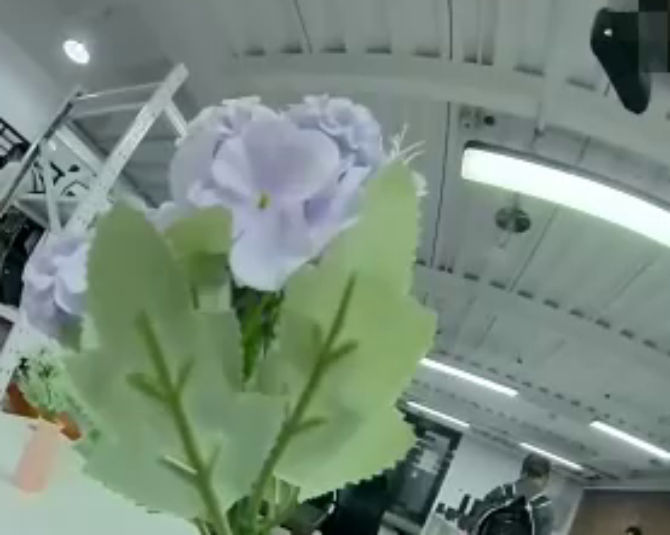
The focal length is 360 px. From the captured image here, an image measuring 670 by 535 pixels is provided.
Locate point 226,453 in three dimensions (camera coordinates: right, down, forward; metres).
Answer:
(-0.027, 0.047, 0.081)

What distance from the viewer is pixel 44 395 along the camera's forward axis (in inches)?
17.96

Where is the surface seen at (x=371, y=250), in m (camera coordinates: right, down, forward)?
(0.009, -0.004, 0.096)

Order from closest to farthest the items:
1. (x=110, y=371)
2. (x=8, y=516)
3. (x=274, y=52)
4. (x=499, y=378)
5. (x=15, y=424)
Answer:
1. (x=110, y=371)
2. (x=8, y=516)
3. (x=15, y=424)
4. (x=274, y=52)
5. (x=499, y=378)

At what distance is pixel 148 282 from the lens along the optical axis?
0.264 feet

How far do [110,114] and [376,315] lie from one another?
1.569m

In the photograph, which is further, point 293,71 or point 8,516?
point 293,71

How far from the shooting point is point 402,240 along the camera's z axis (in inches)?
3.99

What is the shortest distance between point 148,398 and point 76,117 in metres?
1.725

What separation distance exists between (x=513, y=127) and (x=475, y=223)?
900mm

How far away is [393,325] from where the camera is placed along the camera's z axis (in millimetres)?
96

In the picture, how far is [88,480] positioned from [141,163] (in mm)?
1402

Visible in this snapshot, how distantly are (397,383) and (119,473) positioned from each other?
0.080 meters

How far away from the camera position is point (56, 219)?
96.4 centimetres

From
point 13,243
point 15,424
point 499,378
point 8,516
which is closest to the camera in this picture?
point 8,516

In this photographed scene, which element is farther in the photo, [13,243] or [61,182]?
[13,243]

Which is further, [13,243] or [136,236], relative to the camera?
[13,243]

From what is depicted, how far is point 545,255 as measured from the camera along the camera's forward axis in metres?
2.744

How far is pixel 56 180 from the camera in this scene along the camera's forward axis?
108.1cm

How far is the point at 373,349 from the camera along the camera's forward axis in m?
0.094

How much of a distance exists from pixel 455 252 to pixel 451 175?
0.860 m

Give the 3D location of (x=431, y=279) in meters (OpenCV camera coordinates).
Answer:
(0.898, 0.093, 3.553)

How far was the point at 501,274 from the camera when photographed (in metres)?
3.159
